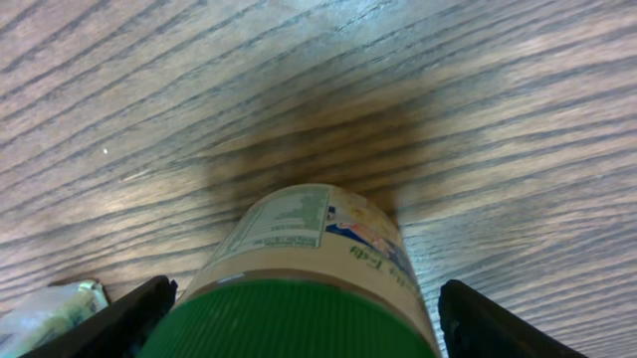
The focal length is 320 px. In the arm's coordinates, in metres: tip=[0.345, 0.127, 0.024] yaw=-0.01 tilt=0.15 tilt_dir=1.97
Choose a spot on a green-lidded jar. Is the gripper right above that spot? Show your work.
Green-lidded jar: pixel (304, 291)
Spot straight below the gripper: (320, 243)
Offset right in the picture ~ 0.000 m
Offset up in the picture ~ 0.023 m (measured in the arm's xy plane; from this camera angle, the point appears below the landing spot)
Picture right, in the arm's axes = (cos(yaw), sin(yaw)) = (cos(-0.01), sin(-0.01)) = (1.000, -0.010)
Picture up, in the arm's axes = (-sin(yaw), cos(yaw)) = (0.010, 1.000)
Move = offset right * picture right + offset up * picture up = 0.000 * (1.000, -0.010) + 0.023 * (0.010, 1.000) = (0.000, 0.023) m
Goal = tip + move = (0.345, 0.127) + (0.000, 0.023) = (0.345, 0.150) m
Distance to move = sqrt(0.000**2 + 0.023**2) = 0.023 m
Lined up (within 0.02 m)? 0.023 >= 0.02, so no
